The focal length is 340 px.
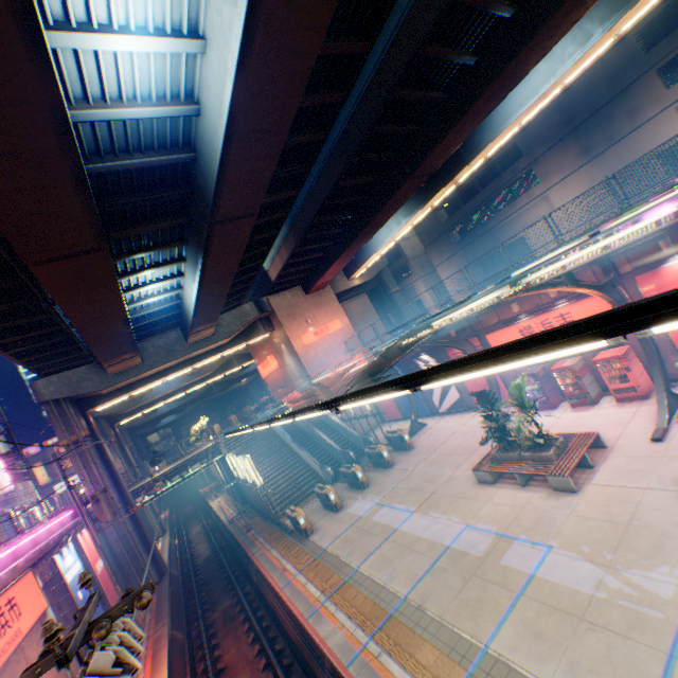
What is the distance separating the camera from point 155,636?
15.8m

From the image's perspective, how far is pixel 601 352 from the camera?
1465 centimetres

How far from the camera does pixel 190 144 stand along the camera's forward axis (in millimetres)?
10812

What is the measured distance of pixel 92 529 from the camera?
17344 millimetres

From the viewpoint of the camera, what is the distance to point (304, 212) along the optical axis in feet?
68.6

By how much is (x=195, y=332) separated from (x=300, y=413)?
1986cm

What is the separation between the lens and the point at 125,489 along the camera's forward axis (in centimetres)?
2348

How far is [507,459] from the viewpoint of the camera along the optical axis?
13164mm

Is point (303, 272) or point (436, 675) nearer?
point (436, 675)

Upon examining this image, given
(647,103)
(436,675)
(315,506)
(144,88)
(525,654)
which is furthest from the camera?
(647,103)

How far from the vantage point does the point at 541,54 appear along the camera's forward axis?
1327cm

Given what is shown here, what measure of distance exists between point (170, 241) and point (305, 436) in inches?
749

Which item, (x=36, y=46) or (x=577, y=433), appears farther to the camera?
(x=577, y=433)

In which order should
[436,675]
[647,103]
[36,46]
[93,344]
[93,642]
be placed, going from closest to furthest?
[36,46] < [436,675] < [93,642] < [93,344] < [647,103]

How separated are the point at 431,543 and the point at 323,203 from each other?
56.2 feet

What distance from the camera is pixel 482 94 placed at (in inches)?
548

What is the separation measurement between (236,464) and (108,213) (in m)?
18.3

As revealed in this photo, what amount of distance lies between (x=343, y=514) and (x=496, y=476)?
8.13 metres

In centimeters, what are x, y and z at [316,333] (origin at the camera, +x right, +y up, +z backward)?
(-210, 54, -3120)

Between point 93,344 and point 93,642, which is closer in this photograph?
point 93,642

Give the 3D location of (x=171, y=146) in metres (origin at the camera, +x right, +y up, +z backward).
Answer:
(-5.13, 5.87, -10.35)

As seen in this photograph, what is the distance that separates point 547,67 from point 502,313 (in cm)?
1181

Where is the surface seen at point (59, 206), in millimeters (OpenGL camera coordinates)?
(-6941, 3306, -8430)
